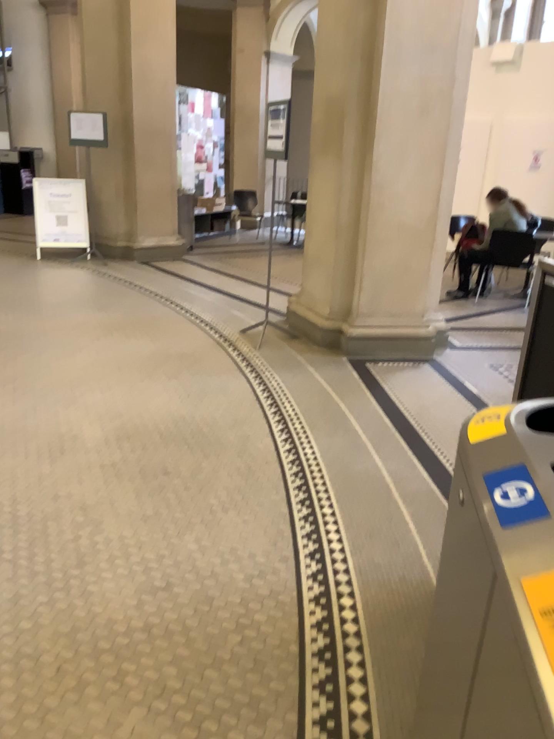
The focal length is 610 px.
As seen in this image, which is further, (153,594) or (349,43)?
(349,43)

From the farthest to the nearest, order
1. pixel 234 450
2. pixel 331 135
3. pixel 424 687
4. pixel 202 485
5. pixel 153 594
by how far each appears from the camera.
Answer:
pixel 331 135 → pixel 234 450 → pixel 202 485 → pixel 153 594 → pixel 424 687

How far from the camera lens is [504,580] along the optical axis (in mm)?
760

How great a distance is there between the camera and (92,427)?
336 centimetres

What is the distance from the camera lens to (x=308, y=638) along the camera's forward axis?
6.48 feet

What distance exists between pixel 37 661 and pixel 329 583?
100 cm

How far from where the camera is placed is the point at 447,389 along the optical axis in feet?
13.7

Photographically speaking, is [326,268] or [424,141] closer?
[424,141]

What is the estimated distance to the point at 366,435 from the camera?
3.42 meters

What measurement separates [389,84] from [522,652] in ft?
13.9

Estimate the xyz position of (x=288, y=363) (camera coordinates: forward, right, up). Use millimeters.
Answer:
(4496, 76, 26)

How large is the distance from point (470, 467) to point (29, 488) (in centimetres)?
225

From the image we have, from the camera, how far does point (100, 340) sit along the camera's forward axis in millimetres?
4758

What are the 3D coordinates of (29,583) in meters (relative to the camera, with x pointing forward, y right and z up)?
(2.17, -0.89, -0.77)

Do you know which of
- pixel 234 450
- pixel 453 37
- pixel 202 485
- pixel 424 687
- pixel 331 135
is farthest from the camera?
pixel 331 135

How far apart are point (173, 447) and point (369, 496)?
1.05 meters

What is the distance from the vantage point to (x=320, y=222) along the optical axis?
489 cm

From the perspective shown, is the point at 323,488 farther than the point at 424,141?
No

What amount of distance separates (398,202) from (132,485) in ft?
9.46

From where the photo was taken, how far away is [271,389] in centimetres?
399

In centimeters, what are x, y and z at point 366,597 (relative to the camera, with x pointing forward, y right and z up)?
(215, 31, -81)

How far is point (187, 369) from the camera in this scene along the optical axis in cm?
427

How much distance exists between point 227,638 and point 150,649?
0.25 meters
